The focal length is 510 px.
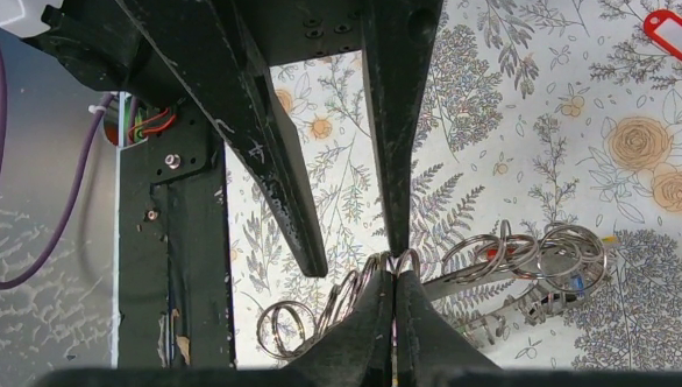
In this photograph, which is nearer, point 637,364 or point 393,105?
point 393,105

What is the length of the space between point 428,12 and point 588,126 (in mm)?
268

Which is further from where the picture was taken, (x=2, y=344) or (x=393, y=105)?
(x=2, y=344)

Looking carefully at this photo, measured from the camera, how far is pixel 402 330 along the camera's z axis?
97mm

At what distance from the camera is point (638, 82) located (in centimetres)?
33.5

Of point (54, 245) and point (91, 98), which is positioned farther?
point (91, 98)

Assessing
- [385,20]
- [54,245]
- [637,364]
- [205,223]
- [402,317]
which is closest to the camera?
[402,317]

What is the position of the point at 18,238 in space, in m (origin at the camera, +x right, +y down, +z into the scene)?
(-0.343, 0.049, 0.575)

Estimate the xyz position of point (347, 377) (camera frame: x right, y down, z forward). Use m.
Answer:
(0.001, 0.027, 0.073)

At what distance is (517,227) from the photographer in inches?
13.60

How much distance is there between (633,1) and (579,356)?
0.845 feet

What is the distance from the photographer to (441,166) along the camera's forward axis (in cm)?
38.3

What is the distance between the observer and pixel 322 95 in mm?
451

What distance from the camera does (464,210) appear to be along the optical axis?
0.36 meters

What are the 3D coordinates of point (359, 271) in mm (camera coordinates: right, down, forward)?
(15, 60, 391)

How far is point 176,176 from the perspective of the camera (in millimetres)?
490

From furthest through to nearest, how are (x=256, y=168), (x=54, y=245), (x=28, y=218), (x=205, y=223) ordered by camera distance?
(x=28, y=218) > (x=54, y=245) > (x=205, y=223) > (x=256, y=168)

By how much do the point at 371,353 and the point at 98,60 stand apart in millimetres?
417

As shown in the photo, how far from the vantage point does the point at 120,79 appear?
0.46 m

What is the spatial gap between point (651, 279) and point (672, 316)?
0.084ft

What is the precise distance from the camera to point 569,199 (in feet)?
1.10

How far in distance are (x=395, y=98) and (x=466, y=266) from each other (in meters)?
0.24

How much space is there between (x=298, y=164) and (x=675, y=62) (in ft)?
1.01
